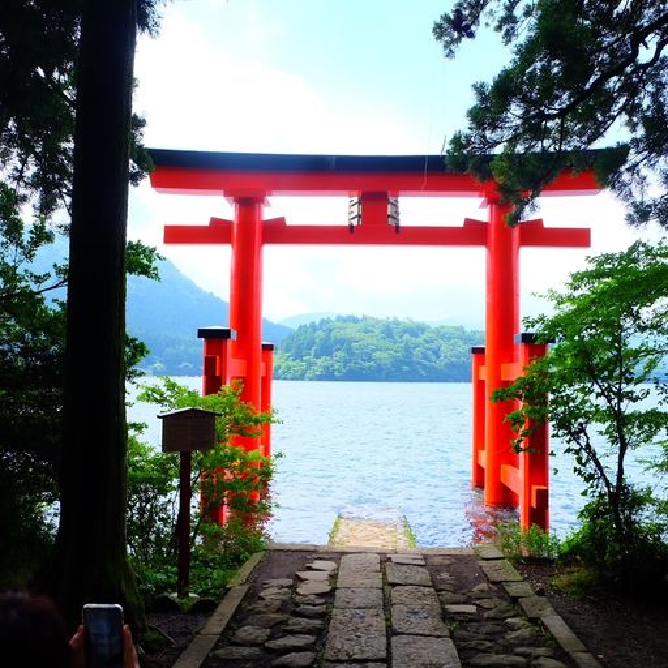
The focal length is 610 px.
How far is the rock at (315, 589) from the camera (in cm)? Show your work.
Opposite edges: (296, 589), (331, 588)
Real size ≈ 27.2 cm
Size in pixels = √((331 − 296)² + (589 − 588)²) = 35 px
Distance = focal length × real size ÷ size in pixels = 610 × 27.2 ÷ 35 = 474.1 cm
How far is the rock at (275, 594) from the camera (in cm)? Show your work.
Opposite edges: (259, 594), (291, 592)
Real size ≈ 23.9 cm
Size in pixels = √((291 − 259)² + (594 − 592)²) = 32 px
Distance = focal length × real size ÷ size in pixels = 610 × 23.9 ÷ 32 = 455.6 cm
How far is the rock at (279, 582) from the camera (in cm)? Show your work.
Opposite edges: (263, 582), (293, 582)
Real size ≈ 23.8 cm
Size in pixels = 293 − 263 = 30 px
Distance = focal length × real size ÷ size in pixels = 610 × 23.8 ÷ 30 = 483.9 cm
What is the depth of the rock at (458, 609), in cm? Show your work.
Opposite edges: (445, 608), (477, 609)
Real size ≈ 22.1 cm
Size in pixels = √((477 − 445)² + (609 − 608)²) = 32 px
Distance = focal length × real size ÷ size in pixels = 610 × 22.1 ÷ 32 = 421.3 cm
